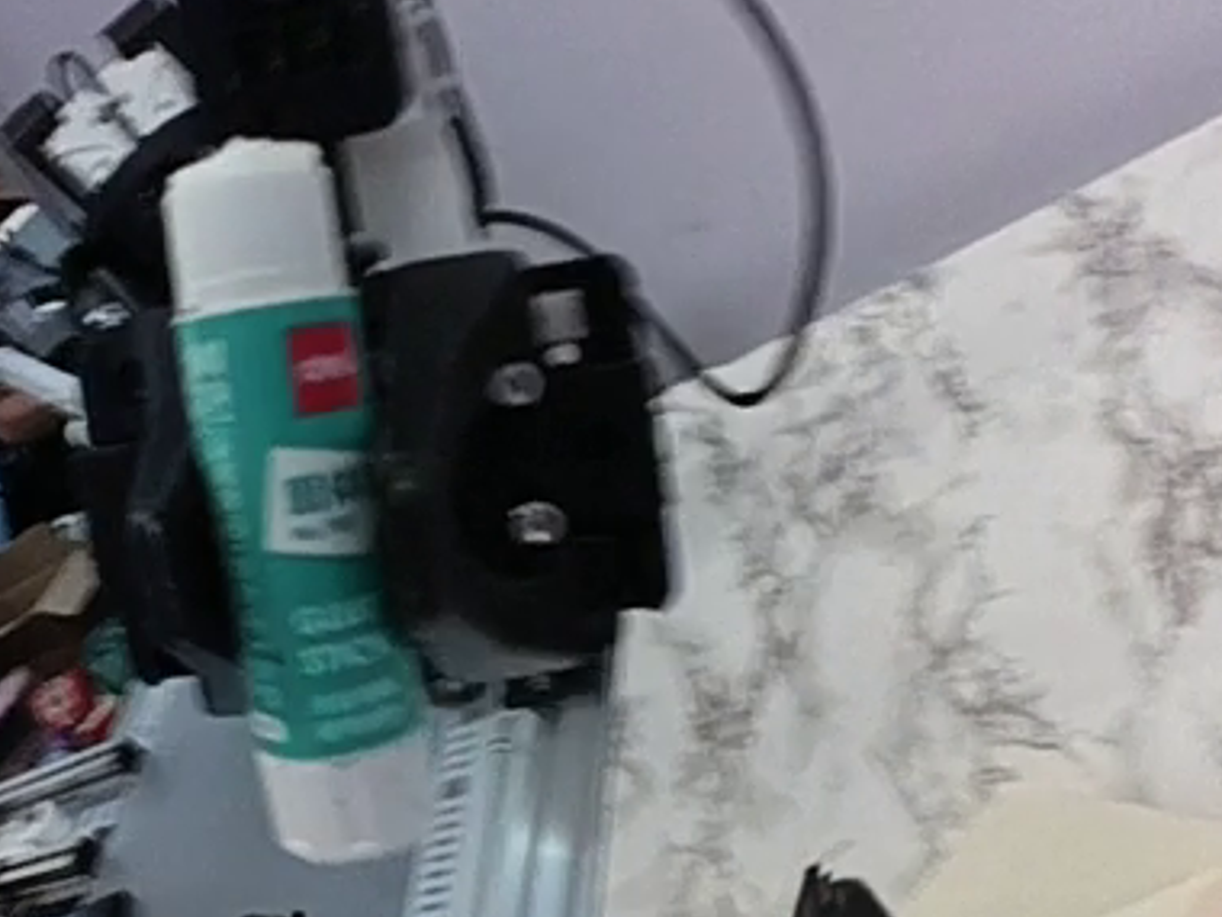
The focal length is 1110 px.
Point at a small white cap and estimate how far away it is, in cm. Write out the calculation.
Location: (255, 236)
Edge pixels: (167, 236), (336, 209)
Apparent span = √((336 − 167)² + (236 − 209)²) = 171 px
Real span ≈ 1.8 cm
Depth = focal length × real span ÷ apparent span = 1110 × 1.8 ÷ 171 = 11.7 cm
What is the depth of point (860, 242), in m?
0.78
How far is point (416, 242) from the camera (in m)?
0.20
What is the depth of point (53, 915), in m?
0.80
